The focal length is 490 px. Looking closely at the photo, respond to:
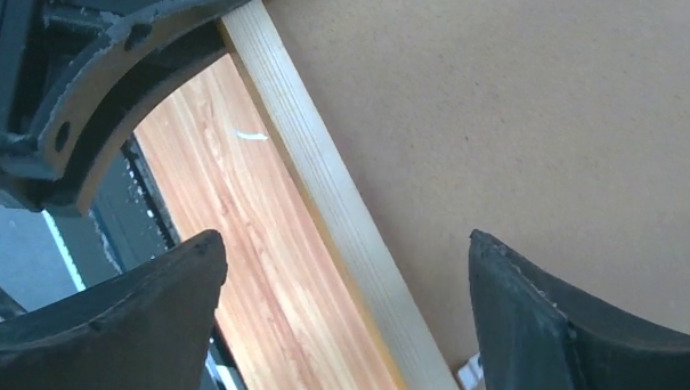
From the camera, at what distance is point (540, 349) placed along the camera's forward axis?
8.4cm

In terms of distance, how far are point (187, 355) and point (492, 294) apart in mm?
75

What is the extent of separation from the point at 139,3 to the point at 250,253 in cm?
31.0

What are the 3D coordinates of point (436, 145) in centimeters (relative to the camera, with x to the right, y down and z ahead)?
(3.5, -1.9, 18.7)

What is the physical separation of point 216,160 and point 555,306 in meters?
0.37

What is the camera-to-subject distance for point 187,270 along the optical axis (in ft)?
0.40

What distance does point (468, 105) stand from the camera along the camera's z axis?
19.3cm

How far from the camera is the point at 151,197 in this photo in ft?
1.50

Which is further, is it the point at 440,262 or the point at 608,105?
the point at 608,105

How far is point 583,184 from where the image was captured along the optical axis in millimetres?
199

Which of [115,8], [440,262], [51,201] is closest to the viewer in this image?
[115,8]

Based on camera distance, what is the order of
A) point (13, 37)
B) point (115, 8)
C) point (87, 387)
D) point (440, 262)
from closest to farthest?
point (87, 387) < point (13, 37) < point (115, 8) < point (440, 262)

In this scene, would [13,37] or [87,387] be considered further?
[13,37]

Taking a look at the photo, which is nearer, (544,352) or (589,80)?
(544,352)

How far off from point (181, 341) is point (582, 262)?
151 mm

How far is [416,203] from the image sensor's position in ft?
0.59

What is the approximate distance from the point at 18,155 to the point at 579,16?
21.5 centimetres

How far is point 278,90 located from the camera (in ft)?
0.53

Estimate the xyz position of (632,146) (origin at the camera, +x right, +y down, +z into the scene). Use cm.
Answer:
(12.5, -2.1, 20.8)

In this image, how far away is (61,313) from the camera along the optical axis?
0.285 feet

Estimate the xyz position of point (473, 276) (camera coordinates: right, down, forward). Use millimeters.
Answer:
(36, 23, 135)

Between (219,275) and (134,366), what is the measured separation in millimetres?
54

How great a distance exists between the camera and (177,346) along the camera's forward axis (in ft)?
0.38
